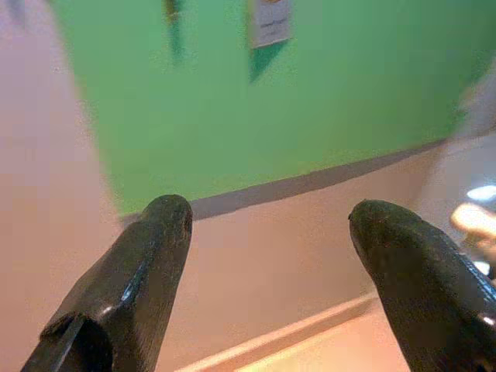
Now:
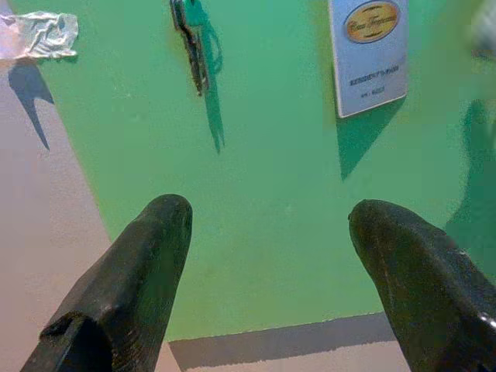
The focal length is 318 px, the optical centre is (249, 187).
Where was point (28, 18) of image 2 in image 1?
out of view
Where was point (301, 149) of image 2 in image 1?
[230, 67]
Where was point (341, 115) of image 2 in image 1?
[253, 47]
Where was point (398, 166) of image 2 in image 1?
[283, 80]
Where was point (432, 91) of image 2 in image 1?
[301, 36]
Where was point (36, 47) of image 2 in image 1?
out of view
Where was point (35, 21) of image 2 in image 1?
out of view
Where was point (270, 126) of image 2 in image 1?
[212, 50]
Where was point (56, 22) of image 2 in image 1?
out of view
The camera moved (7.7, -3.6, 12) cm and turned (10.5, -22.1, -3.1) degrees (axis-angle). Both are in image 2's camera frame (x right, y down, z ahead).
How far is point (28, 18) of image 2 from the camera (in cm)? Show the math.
In image 1: out of view, so can't triangulate
Estimated depth ~ 16.8 cm
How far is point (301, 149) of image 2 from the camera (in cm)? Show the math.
In image 1: (230, 67)
Lens distortion: small
With the camera's turn undone = (230, 67) rotated by (-10.5, 22.1, 3.1) degrees = (360, 128)
Disparity in x = 360 - 301 = 59 px
Pixels from centre = 360 - 249 = 111 px
Depth = (focal length * move right - pixels from centre * move ahead) / disparity = (318 * 7.7 - 111 * 12) / 59 = (2448.6 - 1332) / 59 = 1116.6 / 59 = 18.9 cm
